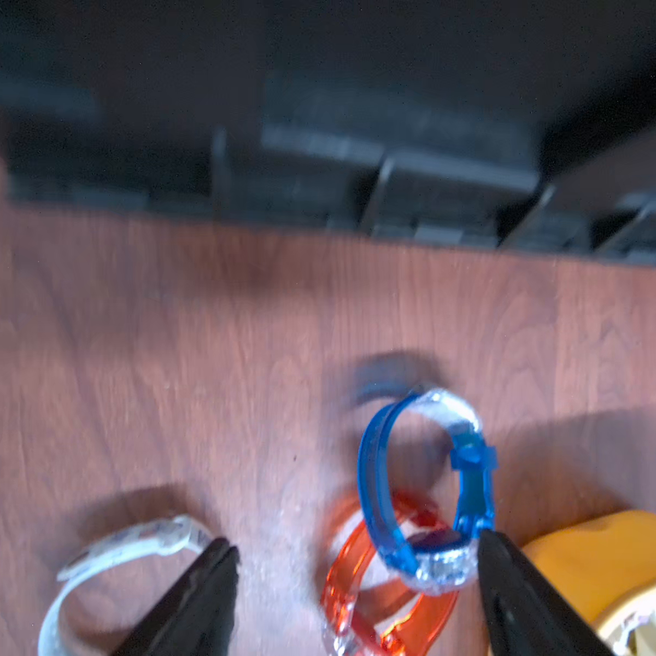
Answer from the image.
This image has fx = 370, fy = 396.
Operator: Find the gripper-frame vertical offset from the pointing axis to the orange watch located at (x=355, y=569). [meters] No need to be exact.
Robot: It's 0.07 meters down.
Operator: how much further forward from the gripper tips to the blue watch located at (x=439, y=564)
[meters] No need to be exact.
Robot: Around 0.03 meters forward.
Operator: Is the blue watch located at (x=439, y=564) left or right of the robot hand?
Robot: My answer: right.
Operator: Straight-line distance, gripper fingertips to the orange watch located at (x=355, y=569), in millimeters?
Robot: approx 83 millimeters
